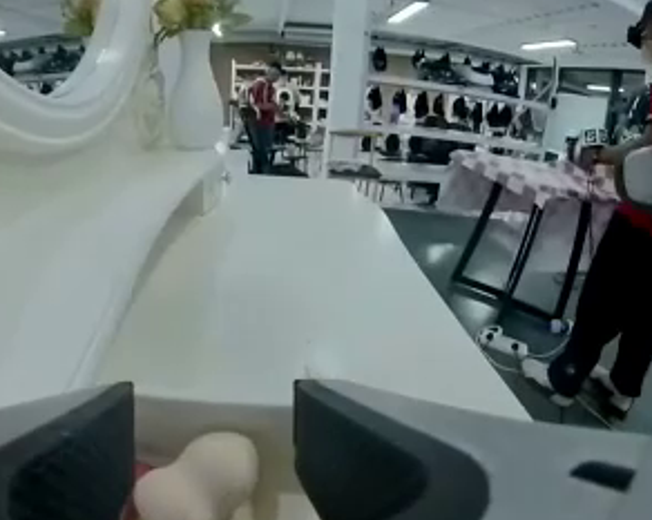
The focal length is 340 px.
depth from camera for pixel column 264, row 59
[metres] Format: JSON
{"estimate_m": 3.76}
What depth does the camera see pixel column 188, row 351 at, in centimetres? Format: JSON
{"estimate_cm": 25}
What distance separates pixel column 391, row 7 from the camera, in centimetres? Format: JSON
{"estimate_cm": 365}
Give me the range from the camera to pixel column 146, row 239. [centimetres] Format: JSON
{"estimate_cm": 22}
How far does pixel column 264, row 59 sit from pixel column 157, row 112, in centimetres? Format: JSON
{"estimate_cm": 403}
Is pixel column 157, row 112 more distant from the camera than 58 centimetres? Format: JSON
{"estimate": false}
